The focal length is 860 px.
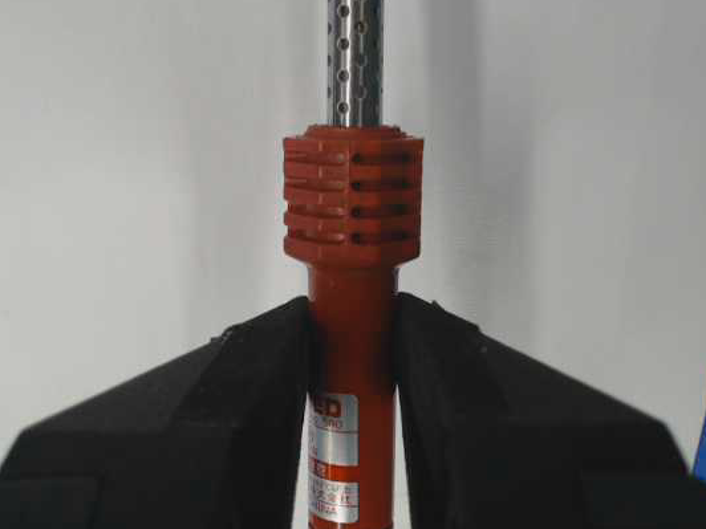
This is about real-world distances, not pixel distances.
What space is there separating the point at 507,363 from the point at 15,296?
14.3cm

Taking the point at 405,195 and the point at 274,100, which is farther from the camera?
the point at 274,100

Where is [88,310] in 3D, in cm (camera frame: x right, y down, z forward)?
(-6.6, 1.2, 21.5)

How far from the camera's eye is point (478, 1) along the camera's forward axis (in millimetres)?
197

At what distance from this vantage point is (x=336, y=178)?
14.6 cm

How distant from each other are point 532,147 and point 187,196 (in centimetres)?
8.6

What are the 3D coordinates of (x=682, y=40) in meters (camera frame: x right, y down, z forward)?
(0.080, -0.054, 0.209)

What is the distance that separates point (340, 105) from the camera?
0.154m

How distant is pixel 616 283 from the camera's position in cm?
23.7

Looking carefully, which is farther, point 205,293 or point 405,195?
point 205,293

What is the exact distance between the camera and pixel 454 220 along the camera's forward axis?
22.0cm

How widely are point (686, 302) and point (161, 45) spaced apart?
0.157 metres

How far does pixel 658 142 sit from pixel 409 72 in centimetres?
6.8

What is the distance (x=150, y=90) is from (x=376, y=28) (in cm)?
6.5

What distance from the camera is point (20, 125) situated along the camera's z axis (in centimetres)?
19.3

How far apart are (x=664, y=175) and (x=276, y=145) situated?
0.101m

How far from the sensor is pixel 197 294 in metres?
0.218

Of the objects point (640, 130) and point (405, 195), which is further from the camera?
point (640, 130)

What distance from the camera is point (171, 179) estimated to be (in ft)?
0.670

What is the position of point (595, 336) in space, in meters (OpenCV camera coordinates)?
(0.068, 0.020, 0.243)

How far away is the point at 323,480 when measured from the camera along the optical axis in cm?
15.8
